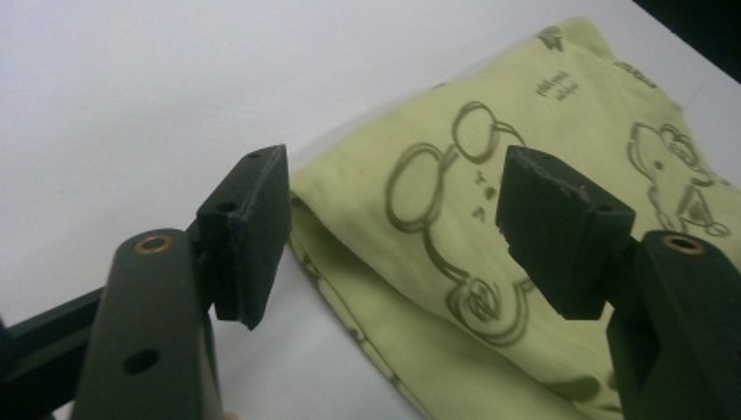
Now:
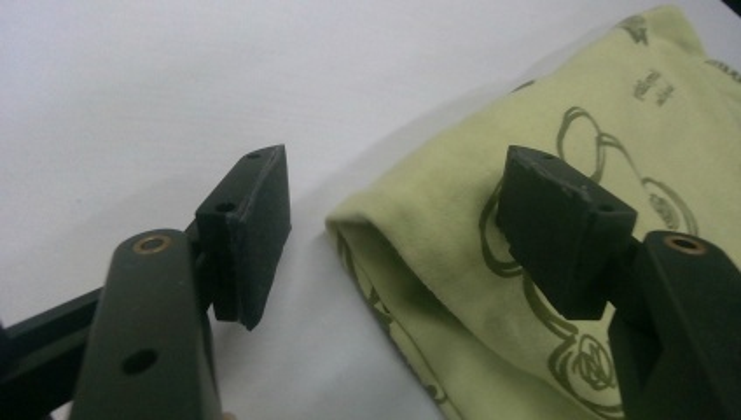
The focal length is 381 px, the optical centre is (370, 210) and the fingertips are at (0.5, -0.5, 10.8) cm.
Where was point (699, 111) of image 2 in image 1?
[598, 103]
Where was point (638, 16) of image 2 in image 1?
[554, 27]
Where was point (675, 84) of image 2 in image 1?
[580, 83]
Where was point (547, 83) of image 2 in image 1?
[456, 84]
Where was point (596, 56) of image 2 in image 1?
[508, 60]
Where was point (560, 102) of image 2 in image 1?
[460, 97]
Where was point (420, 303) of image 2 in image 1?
[343, 262]
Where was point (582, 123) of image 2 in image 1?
[479, 113]
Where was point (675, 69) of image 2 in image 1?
[583, 70]
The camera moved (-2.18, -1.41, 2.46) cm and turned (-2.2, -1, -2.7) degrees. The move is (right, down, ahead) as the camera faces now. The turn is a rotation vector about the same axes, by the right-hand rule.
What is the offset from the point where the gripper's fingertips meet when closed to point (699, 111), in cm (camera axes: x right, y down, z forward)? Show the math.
Match in image 1: (598, 103)
Lens distortion: small
Corrected for the turn = (598, 103) rotated by (2.2, 1, 2.7) degrees = (615, 97)
Shift in x = 615 - 699 = -84 px
Pixels from centre = 615 - 370 = 245 px
Depth = (focal length × move right - pixels from centre × move ahead) / shift = (381 × (-2.18) - 245 × 2.46) / (-84) = (-830.58 - 602.7) / (-84) = -1433.28 / (-84) = 17.1 cm
Right of the camera ≈ 15.0 cm
Down from the camera ≈ -4.5 cm
From the fingertips = (right, down, depth) - fingertips = (15.0, -4.5, 17.1) - (0.5, -0.5, 10.8) = (14.5, -4.0, 6.3) cm
Would closing now pinch that exact spot? no
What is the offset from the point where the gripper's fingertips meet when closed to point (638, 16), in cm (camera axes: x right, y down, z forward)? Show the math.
Match in image 1: (554, 27)
Lens distortion: small
Corrected for the turn = (554, 27) rotated by (2.2, 1, 2.7) degrees = (575, 16)
Shift in x = 575 - 638 = -63 px
Pixels from centre = 575 - 370 = 205 px
Depth = (focal length × move right - pixels from centre × move ahead) / shift = (381 × (-2.18) - 205 × 2.46) / (-63) = (-830.58 - 504.3) / (-63) = -1334.88 / (-63) = 21.2 cm
Right of the camera ≈ 15.1 cm
Down from the camera ≈ -10.9 cm
From the fingertips = (right, down, depth) - fingertips = (15.1, -10.9, 21.2) - (0.5, -0.5, 10.8) = (14.6, -10.4, 10.4) cm
Would closing now pinch that exact spot? no
